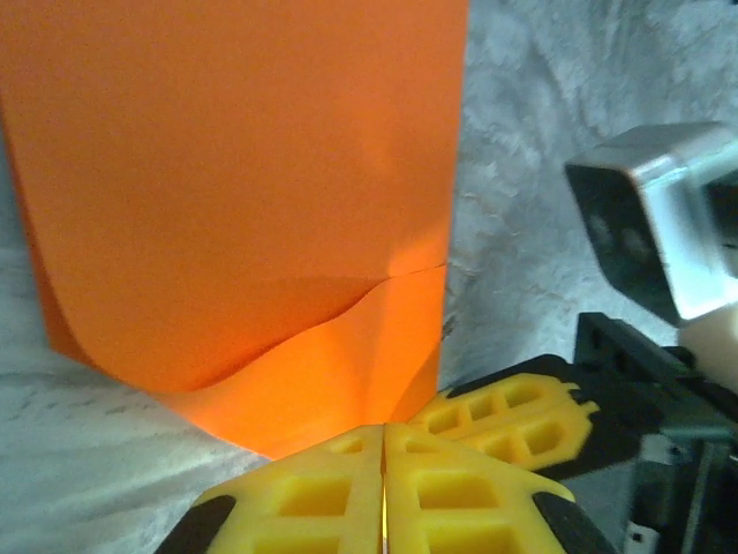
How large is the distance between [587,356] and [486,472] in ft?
0.338

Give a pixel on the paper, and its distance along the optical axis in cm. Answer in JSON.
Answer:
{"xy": [232, 173], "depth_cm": 8.3}

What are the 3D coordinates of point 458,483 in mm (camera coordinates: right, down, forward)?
(13, 32, 71)

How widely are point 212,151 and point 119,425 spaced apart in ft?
0.167

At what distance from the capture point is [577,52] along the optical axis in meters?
0.166

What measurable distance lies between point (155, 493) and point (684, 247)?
11.9cm

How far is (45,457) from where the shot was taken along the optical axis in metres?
0.072

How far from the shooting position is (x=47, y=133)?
0.206 feet

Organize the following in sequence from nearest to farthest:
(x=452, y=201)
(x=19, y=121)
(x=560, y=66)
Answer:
(x=19, y=121) < (x=452, y=201) < (x=560, y=66)

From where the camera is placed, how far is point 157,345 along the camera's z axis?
8.0 cm

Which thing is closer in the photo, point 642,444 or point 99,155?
point 99,155

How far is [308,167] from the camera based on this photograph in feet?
0.309

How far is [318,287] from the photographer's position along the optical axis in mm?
102

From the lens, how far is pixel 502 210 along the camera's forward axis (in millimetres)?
153

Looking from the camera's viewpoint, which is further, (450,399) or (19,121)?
(450,399)

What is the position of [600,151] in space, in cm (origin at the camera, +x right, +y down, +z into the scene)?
(5.9, -3.3, 11.8)

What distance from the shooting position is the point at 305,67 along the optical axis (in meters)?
0.089

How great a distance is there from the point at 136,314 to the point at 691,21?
316 mm
